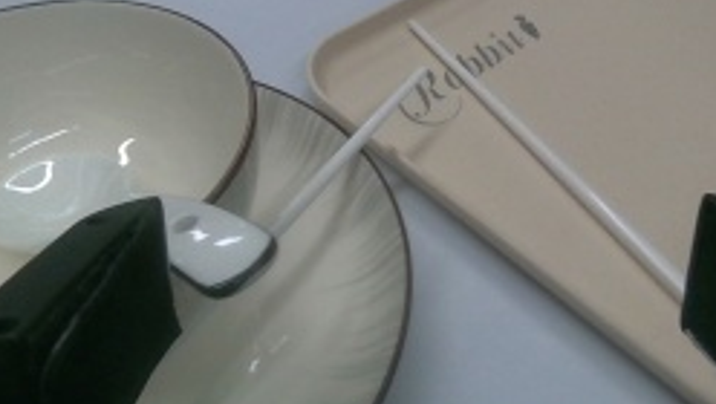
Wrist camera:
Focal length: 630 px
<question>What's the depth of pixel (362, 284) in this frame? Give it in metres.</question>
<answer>0.200 m</answer>
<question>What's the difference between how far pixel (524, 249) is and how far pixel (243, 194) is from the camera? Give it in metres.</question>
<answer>0.056 m</answer>
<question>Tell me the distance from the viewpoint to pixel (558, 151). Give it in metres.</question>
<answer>0.262 m</answer>
